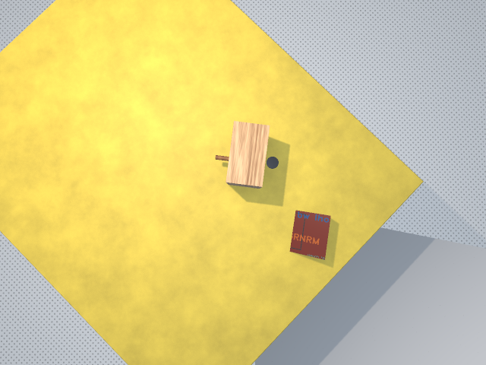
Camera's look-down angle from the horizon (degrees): 86°
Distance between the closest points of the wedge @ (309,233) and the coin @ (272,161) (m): 0.094 m
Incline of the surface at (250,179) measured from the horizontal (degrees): 0°
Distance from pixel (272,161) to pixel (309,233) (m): 0.159 m
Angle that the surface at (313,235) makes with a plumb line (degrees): 61°
